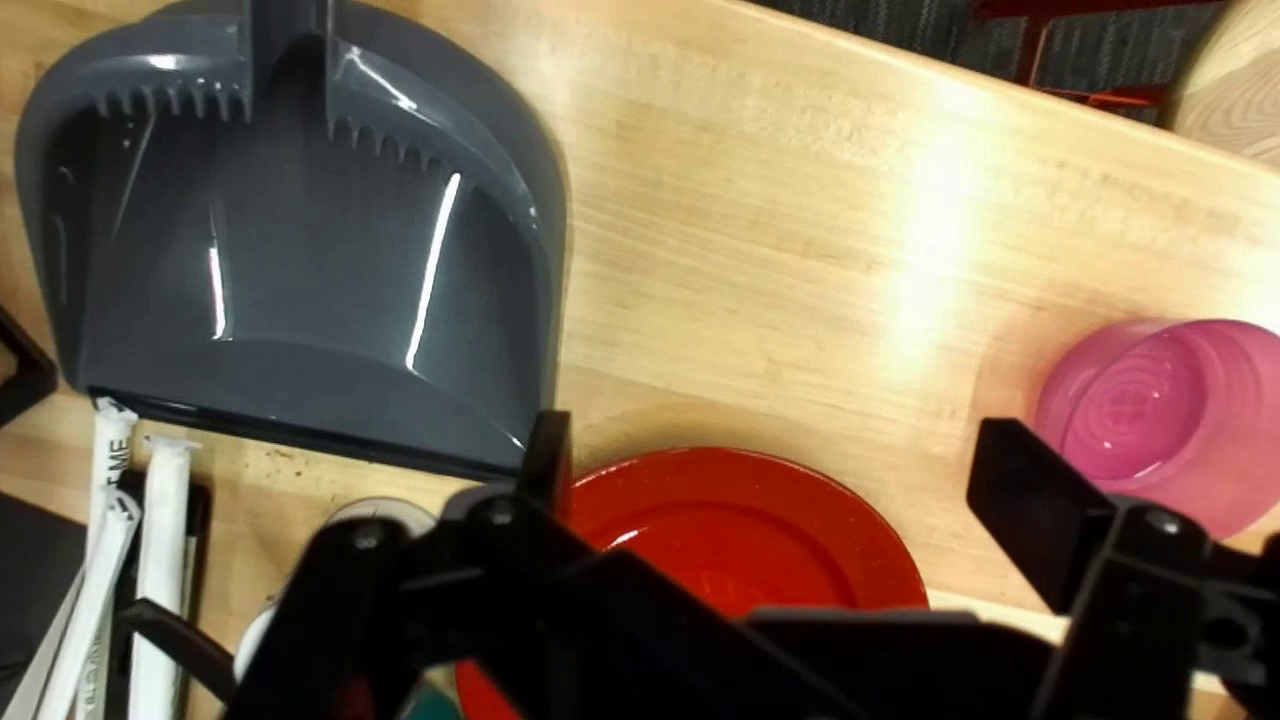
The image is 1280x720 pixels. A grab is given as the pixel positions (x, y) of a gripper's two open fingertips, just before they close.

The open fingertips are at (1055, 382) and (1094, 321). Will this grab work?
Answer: No

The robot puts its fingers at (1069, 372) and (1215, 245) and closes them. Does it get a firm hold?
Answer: No

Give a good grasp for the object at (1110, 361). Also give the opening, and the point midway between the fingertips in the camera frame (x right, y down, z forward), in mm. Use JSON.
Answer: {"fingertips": [[1015, 418], [1144, 284]], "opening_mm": 88, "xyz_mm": [221, -4, 370]}

